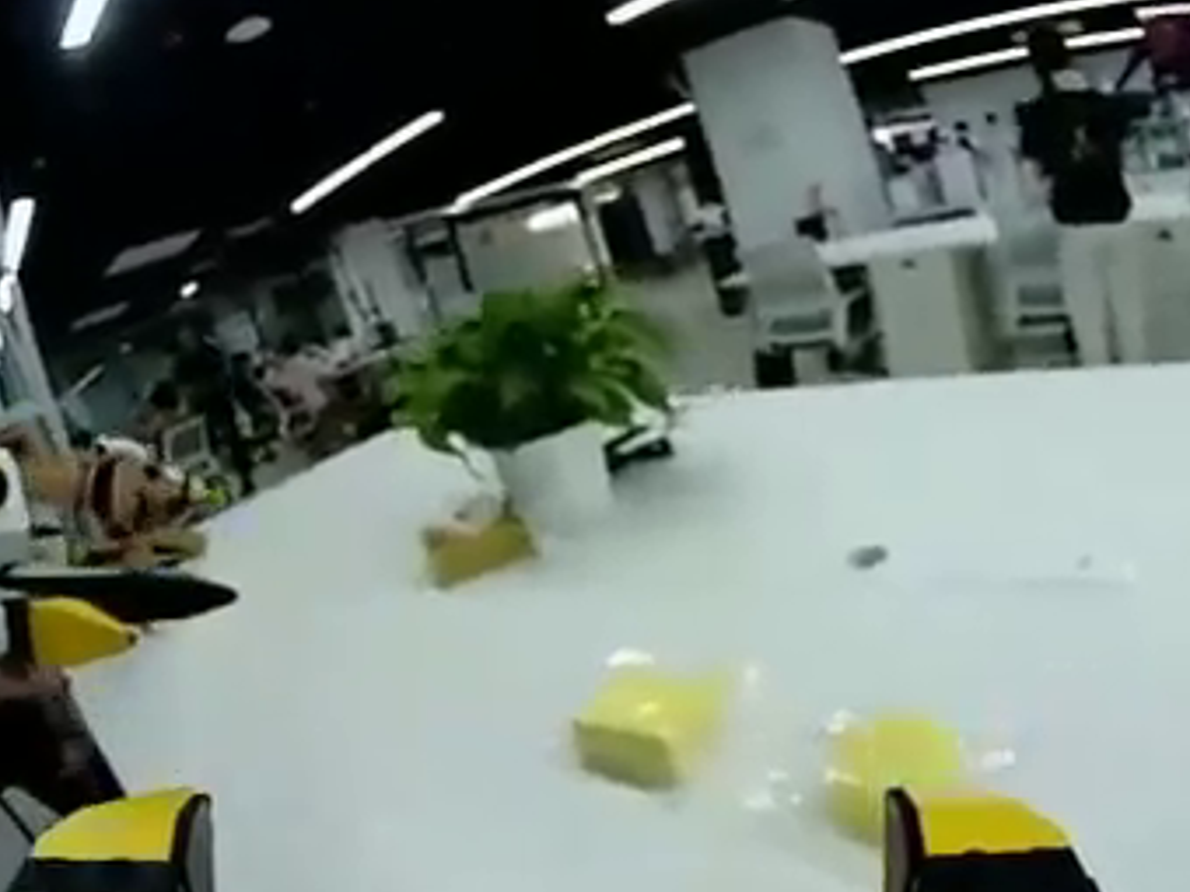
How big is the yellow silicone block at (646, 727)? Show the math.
Actual size ≈ 9.4 cm
Edge pixels: (575, 720), (711, 734)
Apparent size = √((711 - 575)² + (734 - 720)²) = 137 px
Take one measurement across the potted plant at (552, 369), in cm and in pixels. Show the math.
Actual size ≈ 26.2 cm
Edge pixels: (488, 452), (611, 294)
Apparent size = √((611 - 488)² + (452 - 294)²) = 200 px
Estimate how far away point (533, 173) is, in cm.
566.6
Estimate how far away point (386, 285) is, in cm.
586.6
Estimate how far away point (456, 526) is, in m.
0.93
